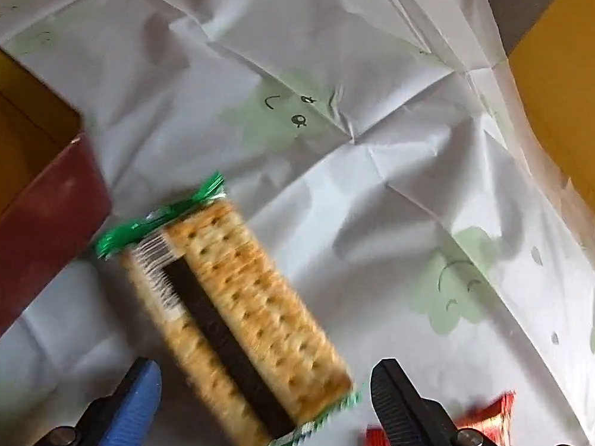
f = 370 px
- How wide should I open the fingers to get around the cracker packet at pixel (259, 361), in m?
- 0.046 meters
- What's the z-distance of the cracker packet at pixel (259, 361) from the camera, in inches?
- 4.6 inches
